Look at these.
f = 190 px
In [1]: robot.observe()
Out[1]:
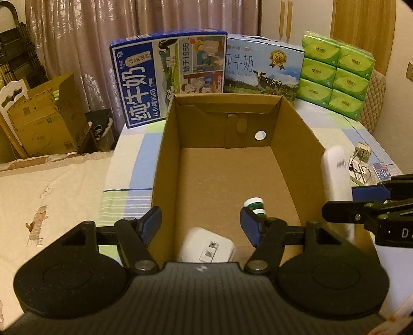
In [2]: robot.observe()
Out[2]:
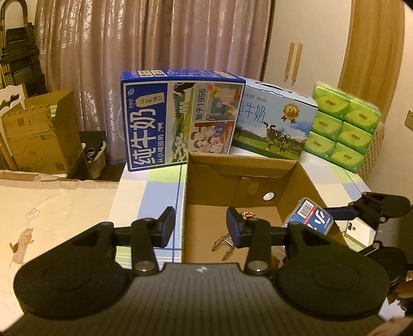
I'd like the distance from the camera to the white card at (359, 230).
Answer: ~35 cm
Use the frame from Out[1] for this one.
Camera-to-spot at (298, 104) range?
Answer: ~58 cm
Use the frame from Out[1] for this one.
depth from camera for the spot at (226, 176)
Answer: ~36 cm
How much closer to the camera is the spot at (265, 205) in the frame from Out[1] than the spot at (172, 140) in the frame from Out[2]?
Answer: 13 cm
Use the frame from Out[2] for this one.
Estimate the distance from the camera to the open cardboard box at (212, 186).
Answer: ~36 cm
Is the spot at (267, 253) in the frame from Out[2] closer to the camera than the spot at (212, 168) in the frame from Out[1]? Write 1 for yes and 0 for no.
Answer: 1
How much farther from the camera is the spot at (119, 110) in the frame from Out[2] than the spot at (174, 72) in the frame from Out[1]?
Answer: 97 cm
